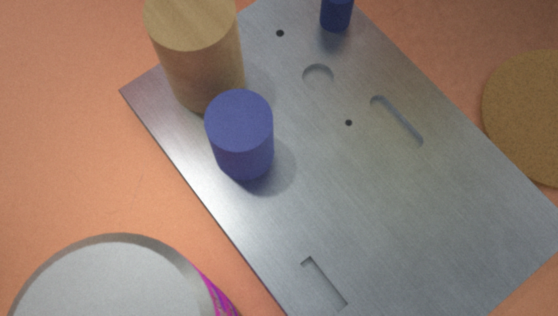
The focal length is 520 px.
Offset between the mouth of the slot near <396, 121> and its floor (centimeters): 0.4
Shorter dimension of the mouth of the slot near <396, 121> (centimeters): 1.1
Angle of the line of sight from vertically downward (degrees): 20
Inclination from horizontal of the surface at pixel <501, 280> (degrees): 0
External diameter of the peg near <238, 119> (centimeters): 3.3
